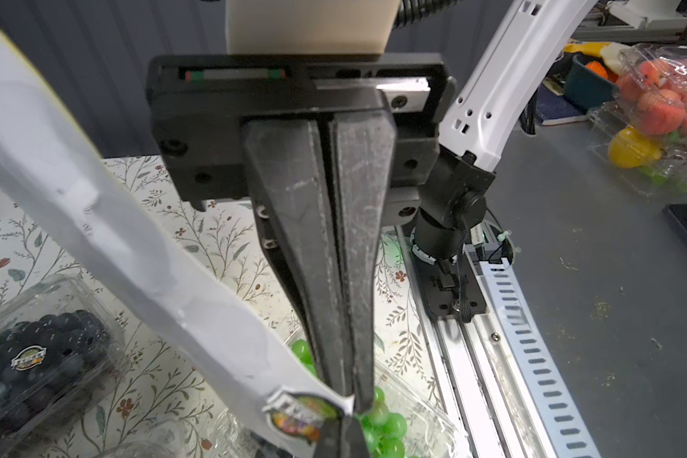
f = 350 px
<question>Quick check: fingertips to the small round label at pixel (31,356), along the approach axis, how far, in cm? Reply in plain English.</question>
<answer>Approximately 17.0 centimeters.</answer>
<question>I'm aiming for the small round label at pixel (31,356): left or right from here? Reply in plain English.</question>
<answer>Left, I think.</answer>
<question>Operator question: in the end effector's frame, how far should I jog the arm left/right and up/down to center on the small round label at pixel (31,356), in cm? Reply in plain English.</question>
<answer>Go 27.2 centimeters to the left and 14.0 centimeters down.</answer>
